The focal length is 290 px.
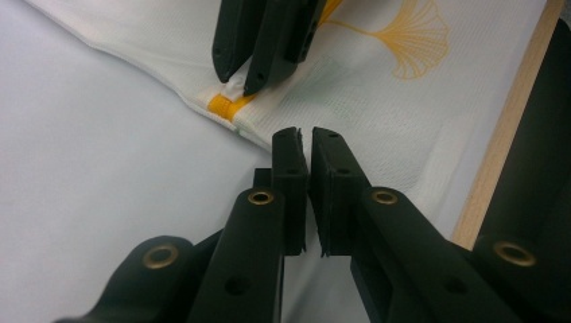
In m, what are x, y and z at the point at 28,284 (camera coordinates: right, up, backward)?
(-0.083, -0.040, -0.094)

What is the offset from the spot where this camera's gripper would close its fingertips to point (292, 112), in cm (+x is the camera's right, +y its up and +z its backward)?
(-0.2, 1.5, -0.8)

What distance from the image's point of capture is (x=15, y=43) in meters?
0.138

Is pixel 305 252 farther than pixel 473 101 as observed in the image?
No

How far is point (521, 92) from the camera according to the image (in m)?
0.134

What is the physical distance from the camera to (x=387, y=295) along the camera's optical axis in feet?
0.198

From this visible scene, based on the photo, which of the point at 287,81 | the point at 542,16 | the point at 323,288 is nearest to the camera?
the point at 323,288

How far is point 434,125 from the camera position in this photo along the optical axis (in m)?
0.124

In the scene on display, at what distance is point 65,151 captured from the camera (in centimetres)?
11.5

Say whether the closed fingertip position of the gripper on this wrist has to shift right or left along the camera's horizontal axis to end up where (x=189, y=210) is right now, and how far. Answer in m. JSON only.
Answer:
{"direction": "left", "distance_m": 0.039}

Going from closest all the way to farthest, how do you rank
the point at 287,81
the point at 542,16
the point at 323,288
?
the point at 323,288 < the point at 287,81 < the point at 542,16

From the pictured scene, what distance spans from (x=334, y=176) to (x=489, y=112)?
0.317 feet

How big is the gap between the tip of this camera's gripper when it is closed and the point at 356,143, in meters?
0.022

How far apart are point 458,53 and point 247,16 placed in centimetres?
10.4

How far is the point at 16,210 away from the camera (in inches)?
4.11

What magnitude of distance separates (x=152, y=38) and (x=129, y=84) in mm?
27

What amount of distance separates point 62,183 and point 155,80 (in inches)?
2.21

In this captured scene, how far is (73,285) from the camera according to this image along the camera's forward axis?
94 millimetres

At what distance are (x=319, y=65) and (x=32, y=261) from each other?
0.132 m

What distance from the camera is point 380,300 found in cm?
6.2

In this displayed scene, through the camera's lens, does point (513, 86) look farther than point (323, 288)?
Yes

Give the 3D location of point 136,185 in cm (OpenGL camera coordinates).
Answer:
(-5.6, -0.9, -10.9)

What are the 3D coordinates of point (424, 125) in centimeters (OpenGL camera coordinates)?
(5.9, 1.5, -12.4)

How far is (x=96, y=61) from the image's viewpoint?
13.5cm

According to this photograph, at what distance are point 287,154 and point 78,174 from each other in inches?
3.30

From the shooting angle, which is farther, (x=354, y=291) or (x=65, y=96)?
(x=65, y=96)

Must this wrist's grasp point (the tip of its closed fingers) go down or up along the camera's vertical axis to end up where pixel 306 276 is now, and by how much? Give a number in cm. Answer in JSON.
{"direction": "down", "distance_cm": 4.3}
